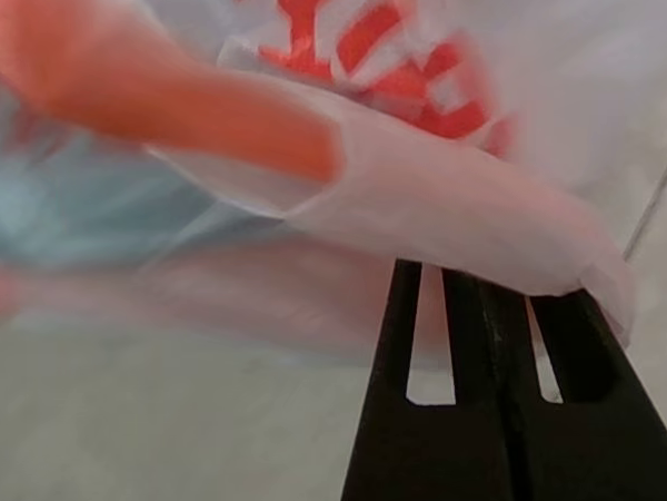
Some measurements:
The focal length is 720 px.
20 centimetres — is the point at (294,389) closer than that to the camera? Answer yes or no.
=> No
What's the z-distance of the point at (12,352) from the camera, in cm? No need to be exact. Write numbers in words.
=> Forty-one centimetres
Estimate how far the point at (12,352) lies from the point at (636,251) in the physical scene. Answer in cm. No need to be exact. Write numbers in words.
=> Thirty-three centimetres
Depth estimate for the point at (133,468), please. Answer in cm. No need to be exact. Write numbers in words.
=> Thirty-nine centimetres
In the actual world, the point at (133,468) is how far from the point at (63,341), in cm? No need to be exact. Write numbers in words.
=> Eight centimetres
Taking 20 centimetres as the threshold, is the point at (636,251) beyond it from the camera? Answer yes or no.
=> Yes
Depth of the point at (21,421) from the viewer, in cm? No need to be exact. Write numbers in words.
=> Forty-one centimetres
